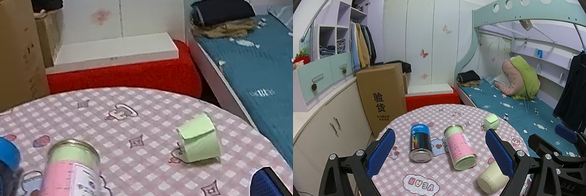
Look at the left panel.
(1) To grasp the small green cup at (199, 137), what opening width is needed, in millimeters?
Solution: 51 mm
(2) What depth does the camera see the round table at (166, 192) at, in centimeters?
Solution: 36.9 cm
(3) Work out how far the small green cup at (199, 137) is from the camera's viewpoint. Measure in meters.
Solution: 0.384 m
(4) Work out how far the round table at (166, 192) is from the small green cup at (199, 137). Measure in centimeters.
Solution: 8.1 cm
